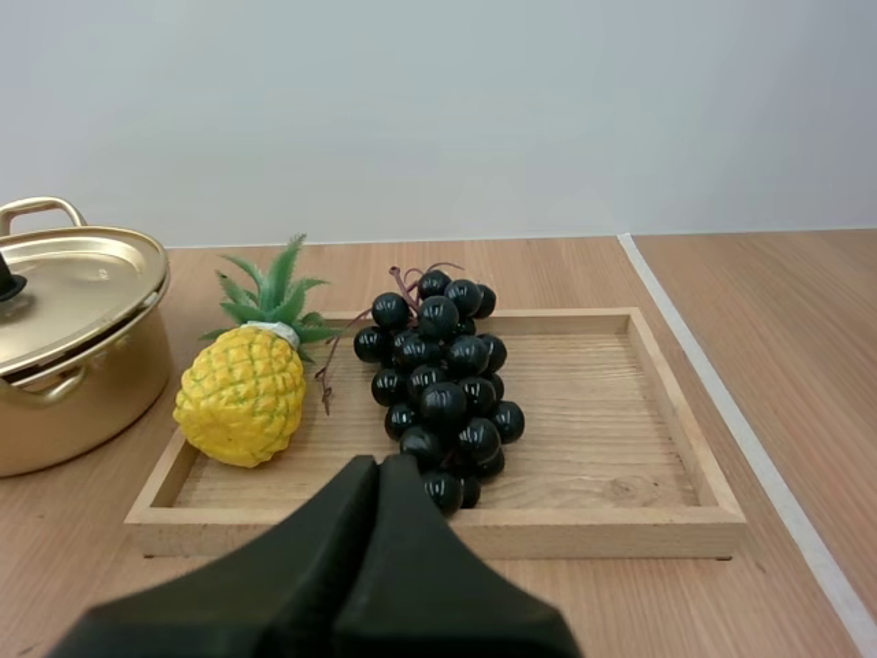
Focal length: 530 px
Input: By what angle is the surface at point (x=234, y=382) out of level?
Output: 27 degrees
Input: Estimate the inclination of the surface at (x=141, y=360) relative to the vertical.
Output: 15 degrees
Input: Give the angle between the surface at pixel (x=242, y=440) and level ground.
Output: 87 degrees
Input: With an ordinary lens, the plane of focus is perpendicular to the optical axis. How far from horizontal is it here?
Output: 54 degrees
